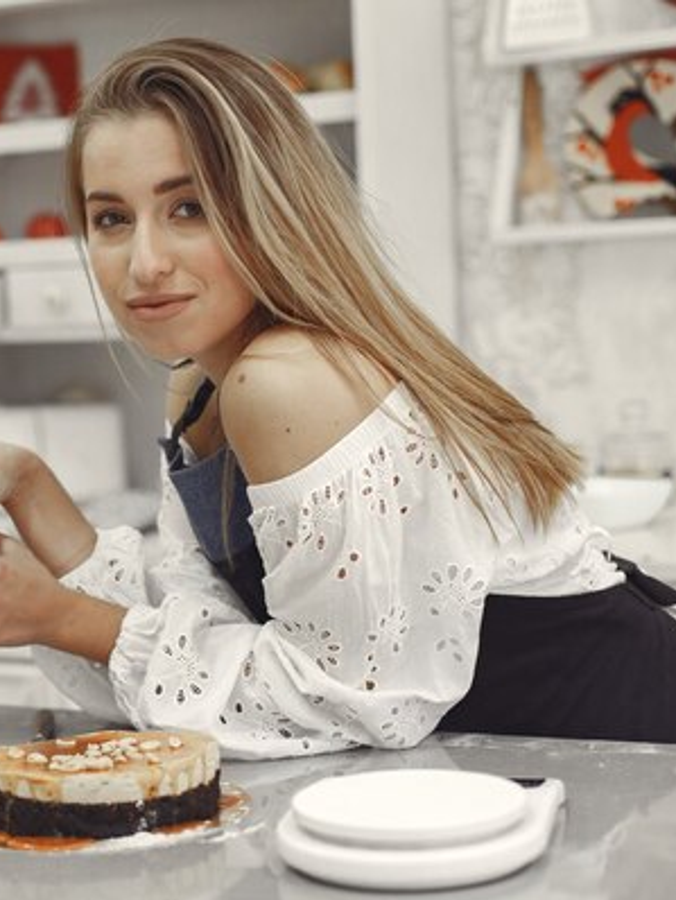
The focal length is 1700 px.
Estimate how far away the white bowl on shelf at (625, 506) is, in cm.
296.9
